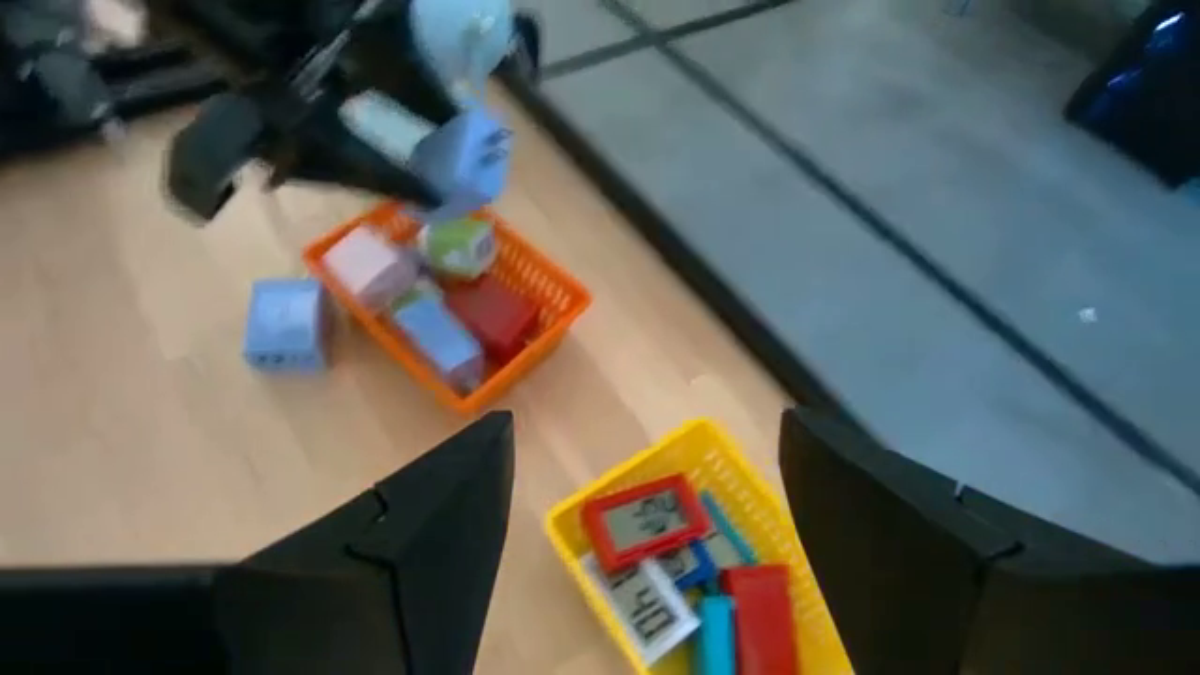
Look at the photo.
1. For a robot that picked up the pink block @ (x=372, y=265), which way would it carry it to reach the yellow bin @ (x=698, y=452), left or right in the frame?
right
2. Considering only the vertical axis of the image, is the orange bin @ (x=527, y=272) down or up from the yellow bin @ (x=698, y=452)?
up
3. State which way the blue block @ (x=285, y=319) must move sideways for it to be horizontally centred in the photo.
right
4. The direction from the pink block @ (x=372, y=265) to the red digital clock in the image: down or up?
down
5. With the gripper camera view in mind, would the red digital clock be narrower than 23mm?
No
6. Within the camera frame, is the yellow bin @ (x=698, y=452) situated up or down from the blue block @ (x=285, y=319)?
down
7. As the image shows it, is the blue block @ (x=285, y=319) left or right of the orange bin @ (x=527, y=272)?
left
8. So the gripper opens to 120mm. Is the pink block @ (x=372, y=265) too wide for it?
No
